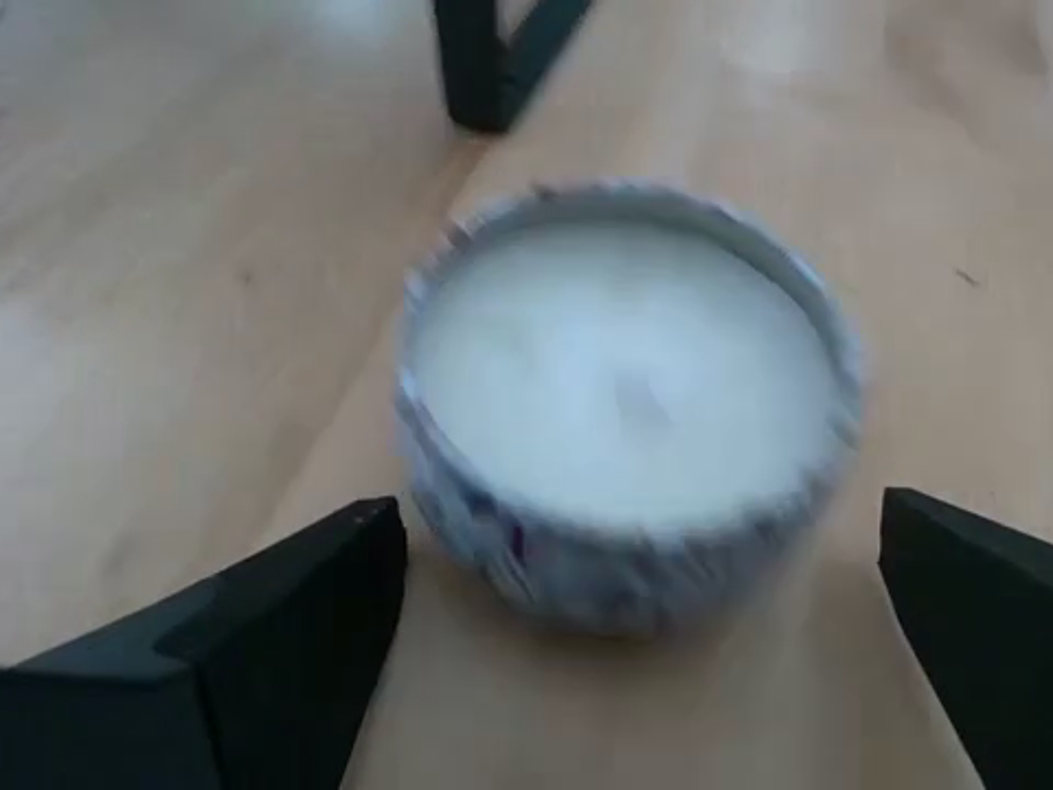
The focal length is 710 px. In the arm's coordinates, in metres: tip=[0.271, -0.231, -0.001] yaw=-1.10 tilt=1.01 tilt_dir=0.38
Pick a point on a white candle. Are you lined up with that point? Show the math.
White candle: at (624, 396)
Going straight down, the gripper lands at: (650, 525)
Offset right in the image ≈ -0.008 m
Offset up in the image ≈ 0.009 m
Image right, in the arm's axes = (cos(yaw), sin(yaw)) = (cos(-1.10), sin(-1.10)) = (0.454, -0.891)
Image up, in the arm's axes = (-sin(yaw), cos(yaw)) = (0.891, 0.454)
Move = offset right × image right + offset up × image up = -0.008 × (0.454, -0.891) + 0.009 × (0.891, 0.454) = (0.004, 0.011) m
Target = tip + move = (0.271, -0.231) + (0.004, 0.011) = (0.275, -0.220) m
Distance to move = √(0.004² + 0.011²) = 0.012 m
Lined up (within 0.02 m)? 0.012 < 0.02, so yes
